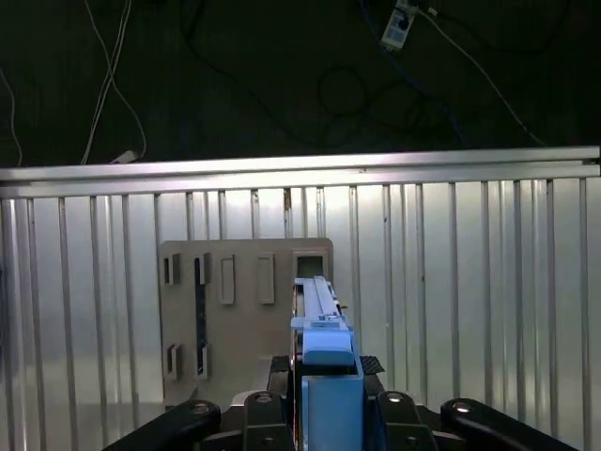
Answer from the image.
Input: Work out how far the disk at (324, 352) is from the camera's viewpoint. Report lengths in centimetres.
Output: It's roughly 12.7 cm from the lens.
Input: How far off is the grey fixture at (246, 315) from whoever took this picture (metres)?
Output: Roughly 0.431 m from the viewpoint.
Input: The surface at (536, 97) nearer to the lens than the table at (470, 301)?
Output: No.
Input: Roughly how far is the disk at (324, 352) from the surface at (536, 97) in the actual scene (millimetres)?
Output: ~1419 mm
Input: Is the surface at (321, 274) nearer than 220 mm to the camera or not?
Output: No.
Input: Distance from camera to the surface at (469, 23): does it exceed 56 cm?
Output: Yes.
